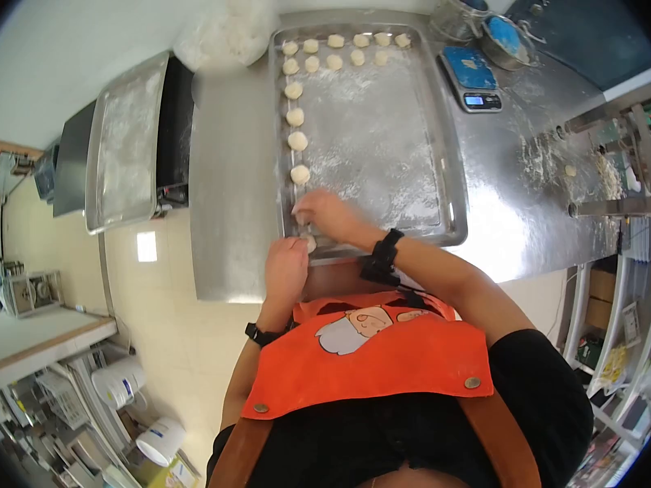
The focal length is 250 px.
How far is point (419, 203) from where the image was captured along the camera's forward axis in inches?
19.88

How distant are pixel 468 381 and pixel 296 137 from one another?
0.510 metres

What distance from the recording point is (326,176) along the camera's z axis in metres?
0.515

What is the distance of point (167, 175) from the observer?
0.607 metres

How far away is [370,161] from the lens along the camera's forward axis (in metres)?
0.507

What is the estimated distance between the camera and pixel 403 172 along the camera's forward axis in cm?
50.5

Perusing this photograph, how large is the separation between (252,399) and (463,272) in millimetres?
312

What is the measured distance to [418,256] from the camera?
362mm

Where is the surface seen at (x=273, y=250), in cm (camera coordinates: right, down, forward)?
(-9.0, 1.1, 42.7)

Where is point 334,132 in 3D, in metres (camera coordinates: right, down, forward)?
(0.019, -0.240, 0.507)

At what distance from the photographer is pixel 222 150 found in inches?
30.76

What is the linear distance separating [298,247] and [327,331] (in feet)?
0.526

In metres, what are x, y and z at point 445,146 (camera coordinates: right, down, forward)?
(0.268, -0.214, 0.482)

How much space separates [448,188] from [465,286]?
0.884ft

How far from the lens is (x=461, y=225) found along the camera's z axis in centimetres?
47.5

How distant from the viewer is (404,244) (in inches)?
14.65

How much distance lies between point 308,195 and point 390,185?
0.183 m
